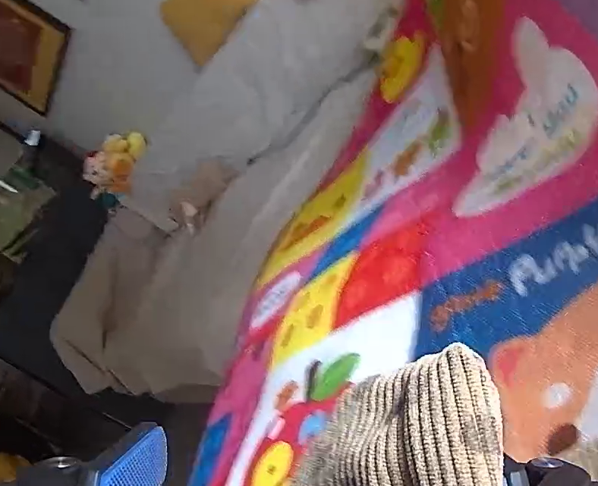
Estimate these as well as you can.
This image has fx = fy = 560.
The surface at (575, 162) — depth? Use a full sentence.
The image puts the surface at (575, 162) at a depth of 30 centimetres.
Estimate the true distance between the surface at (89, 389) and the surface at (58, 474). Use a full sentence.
The straight-line distance between the surface at (89, 389) and the surface at (58, 474) is 214 centimetres.
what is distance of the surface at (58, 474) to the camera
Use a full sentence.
The image puts the surface at (58, 474) at a depth of 9 centimetres.
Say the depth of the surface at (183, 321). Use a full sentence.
In camera coordinates, the surface at (183, 321) has a depth of 123 centimetres.
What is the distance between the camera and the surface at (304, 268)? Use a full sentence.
The surface at (304, 268) lies at roughly 59 centimetres from the camera.
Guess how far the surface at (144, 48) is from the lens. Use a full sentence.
The estimated depth of the surface at (144, 48) from the camera is 173 centimetres.
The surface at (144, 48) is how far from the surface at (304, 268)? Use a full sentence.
Going straight from the surface at (304, 268) to the surface at (144, 48) covers 141 centimetres.
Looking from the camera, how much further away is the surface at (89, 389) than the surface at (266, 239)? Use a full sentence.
Along the optical axis, the surface at (89, 389) is offset behind the surface at (266, 239) by 103 centimetres.
